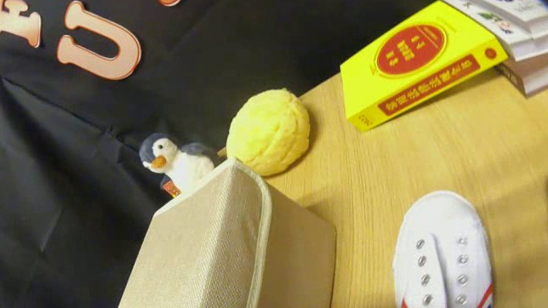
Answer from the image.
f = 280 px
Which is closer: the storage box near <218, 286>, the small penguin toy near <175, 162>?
Of the storage box near <218, 286> and the small penguin toy near <175, 162>, the shallower in depth is the storage box.
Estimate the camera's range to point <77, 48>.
The z-distance from the camera to point <77, 48> is 65.6 cm.
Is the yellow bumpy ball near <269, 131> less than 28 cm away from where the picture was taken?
nope
